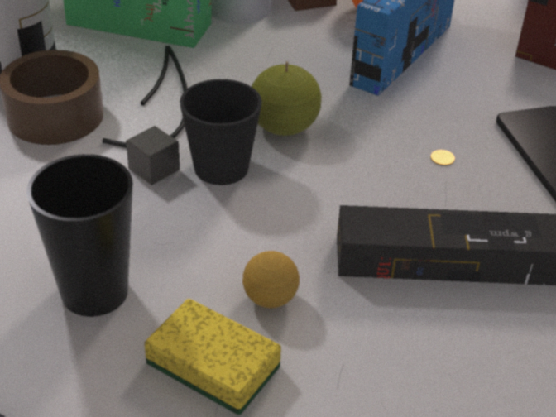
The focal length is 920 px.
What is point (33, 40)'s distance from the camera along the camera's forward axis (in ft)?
3.030

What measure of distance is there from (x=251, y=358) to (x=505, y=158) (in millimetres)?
367

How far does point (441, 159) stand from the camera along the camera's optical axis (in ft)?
2.902

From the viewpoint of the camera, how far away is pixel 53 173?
689mm

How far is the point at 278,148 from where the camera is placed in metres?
0.892

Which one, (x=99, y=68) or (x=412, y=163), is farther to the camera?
(x=99, y=68)

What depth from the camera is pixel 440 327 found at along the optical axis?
0.724m

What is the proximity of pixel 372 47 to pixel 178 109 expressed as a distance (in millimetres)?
207

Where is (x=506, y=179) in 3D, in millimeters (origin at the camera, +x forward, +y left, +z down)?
(867, -214, -27)

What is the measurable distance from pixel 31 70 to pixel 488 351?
1.715 feet

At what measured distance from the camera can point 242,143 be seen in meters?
0.815

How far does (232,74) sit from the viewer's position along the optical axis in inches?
38.97

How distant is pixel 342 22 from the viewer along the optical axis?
1.080 meters

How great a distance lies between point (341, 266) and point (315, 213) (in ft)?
0.271

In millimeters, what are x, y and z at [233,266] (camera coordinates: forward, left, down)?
(767, 37, 49)

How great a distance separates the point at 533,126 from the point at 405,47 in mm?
159

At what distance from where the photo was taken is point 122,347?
696 millimetres

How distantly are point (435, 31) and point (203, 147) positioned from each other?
0.364 metres

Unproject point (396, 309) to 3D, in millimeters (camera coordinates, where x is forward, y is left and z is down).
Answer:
(737, -95, 81)
